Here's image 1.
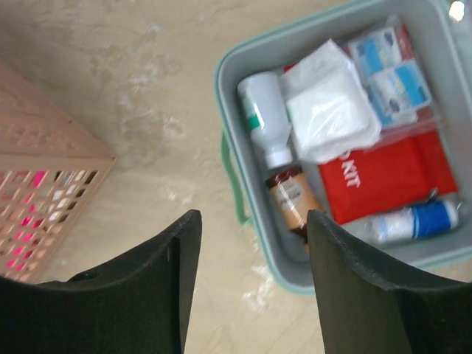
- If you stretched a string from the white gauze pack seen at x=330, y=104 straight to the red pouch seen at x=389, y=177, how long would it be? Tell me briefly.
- Looks like 10.0 cm.
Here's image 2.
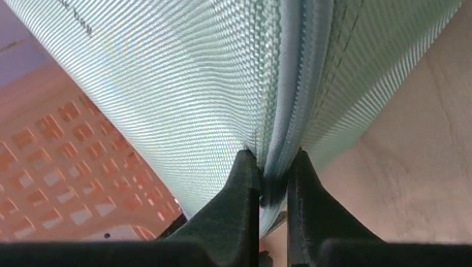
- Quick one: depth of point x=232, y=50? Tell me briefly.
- 11.3 cm.
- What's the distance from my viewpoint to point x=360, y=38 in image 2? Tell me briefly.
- It's 10.7 cm away.
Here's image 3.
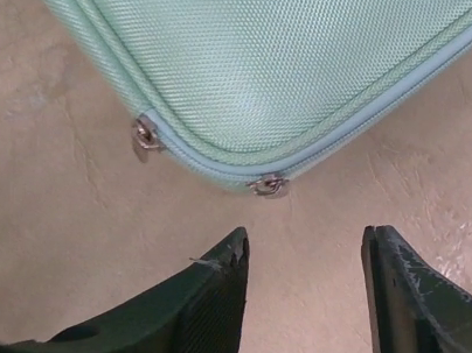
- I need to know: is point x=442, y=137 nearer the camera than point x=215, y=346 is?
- no
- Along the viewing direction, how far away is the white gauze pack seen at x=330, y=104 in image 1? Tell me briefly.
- The white gauze pack seen at x=330, y=104 in image 1 sits about 32.1 cm away.
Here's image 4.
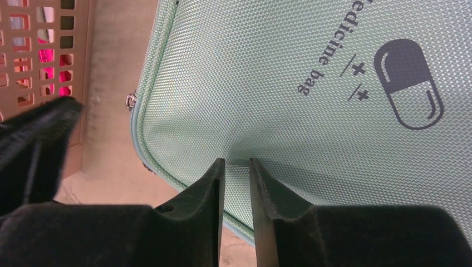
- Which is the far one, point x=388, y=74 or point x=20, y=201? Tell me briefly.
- point x=20, y=201
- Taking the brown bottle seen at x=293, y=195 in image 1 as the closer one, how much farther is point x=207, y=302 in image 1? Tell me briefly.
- Roughly 7.6 cm.
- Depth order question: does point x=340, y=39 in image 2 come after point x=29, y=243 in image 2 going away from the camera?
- yes
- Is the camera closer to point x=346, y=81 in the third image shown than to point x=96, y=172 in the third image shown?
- yes
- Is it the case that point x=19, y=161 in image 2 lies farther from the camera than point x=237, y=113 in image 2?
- yes
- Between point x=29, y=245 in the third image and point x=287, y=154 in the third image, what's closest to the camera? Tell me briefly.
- Closer: point x=287, y=154 in the third image
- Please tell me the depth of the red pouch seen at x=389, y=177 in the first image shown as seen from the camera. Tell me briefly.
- Depth: 33.0 cm.
